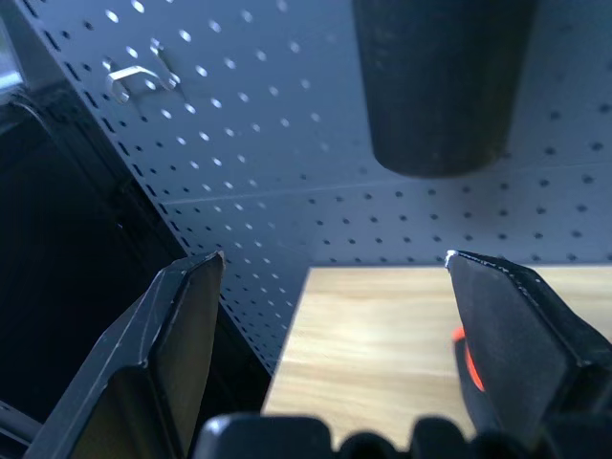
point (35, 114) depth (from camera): 14 inches
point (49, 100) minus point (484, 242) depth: 3 inches
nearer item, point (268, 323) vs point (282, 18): point (282, 18)
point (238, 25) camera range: 9 inches
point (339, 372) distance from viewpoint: 11 inches
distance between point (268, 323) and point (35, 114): 13 inches
